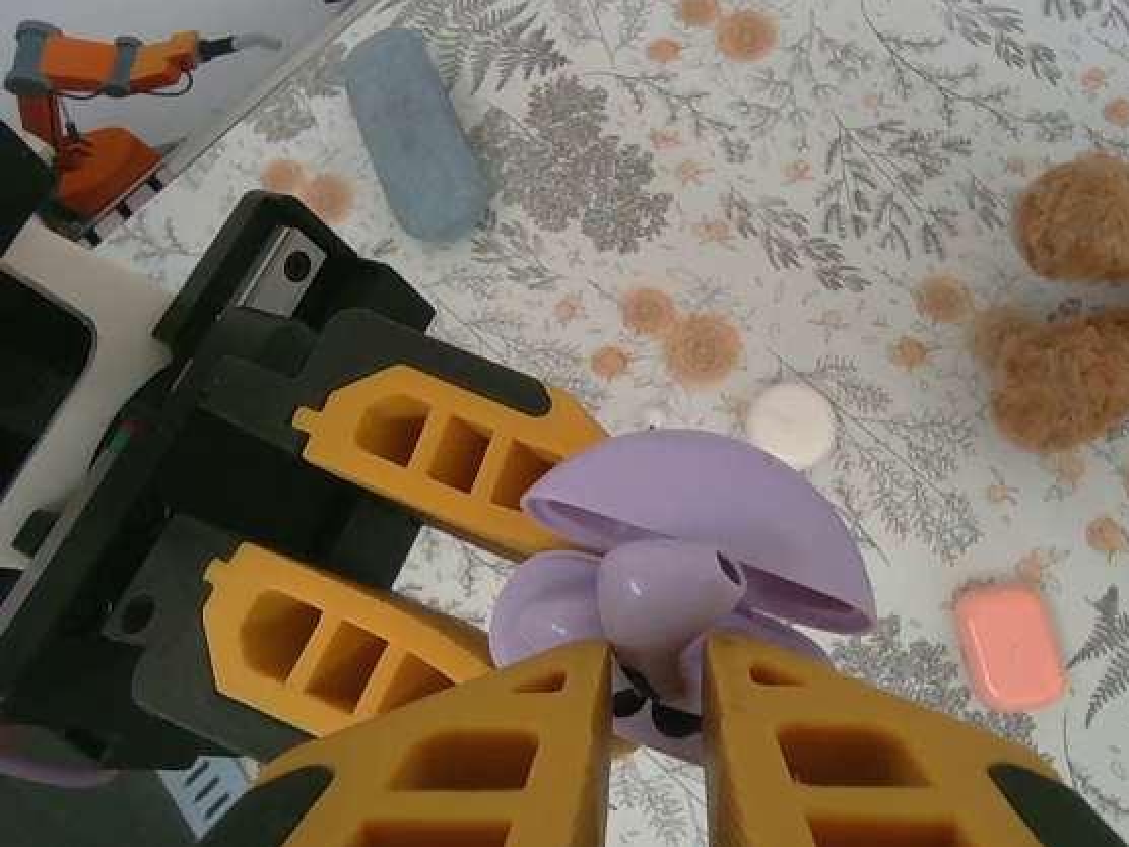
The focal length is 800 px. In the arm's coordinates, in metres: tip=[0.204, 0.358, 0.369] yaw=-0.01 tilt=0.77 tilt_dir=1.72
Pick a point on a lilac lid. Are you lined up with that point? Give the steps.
Lilac lid: at (683, 484)
Where the gripper would land if lowered vertically: (656, 678)
Offset right in the picture ≈ 0.004 m
Offset up in the picture ≈ 0.022 m
Picture right, in the arm's axes = (cos(yaw), sin(yaw)) = (cos(-0.01), sin(-0.01)) = (1.000, -0.010)
Picture up, in the arm's axes = (-sin(yaw), cos(yaw)) = (0.010, 1.000)
Move = offset right × picture right + offset up × picture up = 0.004 × (1.000, -0.010) + 0.022 × (0.010, 1.000) = (0.004, 0.022) m
Target = tip + move = (0.204, 0.358) + (0.004, 0.022) = (0.208, 0.380) m
Length of the move = √(0.004² + 0.022²) = 0.022 m
Lined up (within 0.02 m)? 0.022 ≥ 0.02, so no
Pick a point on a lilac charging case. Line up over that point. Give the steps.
Lilac charging case: at (701, 531)
Where the gripper would land if lowered vertically: (656, 678)
Offset right in the picture ≈ 0.006 m
Offset up in the picture ≈ 0.016 m
Picture right, in the arm's axes = (cos(yaw), sin(yaw)) = (cos(-0.01), sin(-0.01)) = (1.000, -0.010)
Picture up, in the arm's axes = (-sin(yaw), cos(yaw)) = (0.010, 1.000)
Move = offset right × picture right + offset up × picture up = 0.006 × (1.000, -0.010) + 0.016 × (0.010, 1.000) = (0.006, 0.016) m
Target = tip + move = (0.204, 0.358) + (0.006, 0.016) = (0.210, 0.374) m
Length of the move = √(0.006² + 0.016²) = 0.017 m
Already lined up (within 0.02 m)? 0.017 < 0.02, so yes
